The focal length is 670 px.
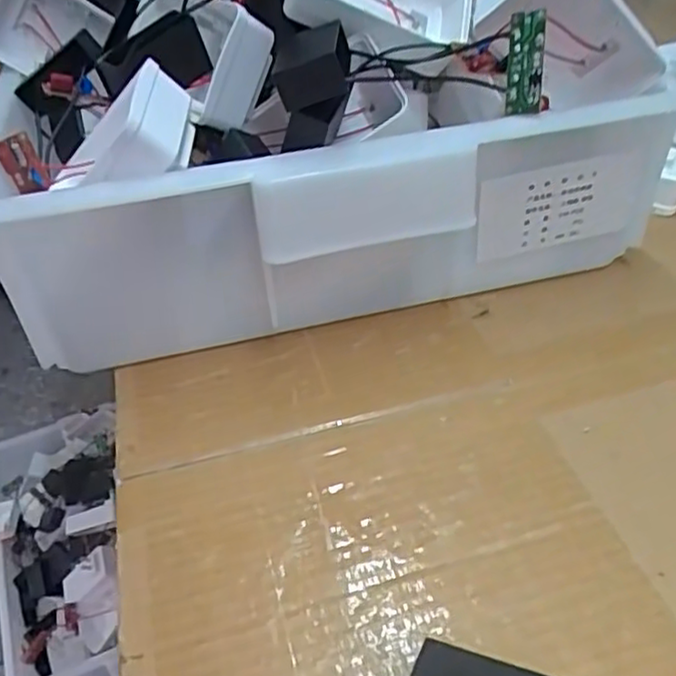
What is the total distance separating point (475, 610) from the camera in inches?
9.19

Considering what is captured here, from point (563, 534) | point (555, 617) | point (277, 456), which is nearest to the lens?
point (555, 617)

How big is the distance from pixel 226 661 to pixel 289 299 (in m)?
0.165

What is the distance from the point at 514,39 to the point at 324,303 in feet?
0.496

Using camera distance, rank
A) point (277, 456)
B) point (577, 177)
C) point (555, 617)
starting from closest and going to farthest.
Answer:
point (555, 617) < point (277, 456) < point (577, 177)

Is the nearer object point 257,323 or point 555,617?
point 555,617

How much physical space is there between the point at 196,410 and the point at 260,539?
8.1cm

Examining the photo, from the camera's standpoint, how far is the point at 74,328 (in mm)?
316

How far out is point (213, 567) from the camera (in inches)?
10.05

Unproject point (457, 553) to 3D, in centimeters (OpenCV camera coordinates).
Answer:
(4.5, 8.0, 25.1)

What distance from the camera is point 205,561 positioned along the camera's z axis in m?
0.258

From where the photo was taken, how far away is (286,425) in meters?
0.307

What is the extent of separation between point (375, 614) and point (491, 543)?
52mm

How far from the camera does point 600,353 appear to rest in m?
0.330

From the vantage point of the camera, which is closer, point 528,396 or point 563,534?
point 563,534

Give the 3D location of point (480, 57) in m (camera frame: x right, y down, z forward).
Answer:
(0.064, -0.127, 0.303)

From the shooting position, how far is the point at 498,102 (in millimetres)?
309

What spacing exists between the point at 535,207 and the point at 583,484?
0.146 meters

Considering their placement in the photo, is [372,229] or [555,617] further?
[372,229]

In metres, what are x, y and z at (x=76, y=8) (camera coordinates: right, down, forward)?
(-0.151, -0.191, 0.390)

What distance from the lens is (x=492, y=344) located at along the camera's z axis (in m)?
0.345

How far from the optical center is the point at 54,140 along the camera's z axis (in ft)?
1.285

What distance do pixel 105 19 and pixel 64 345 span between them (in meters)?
0.197
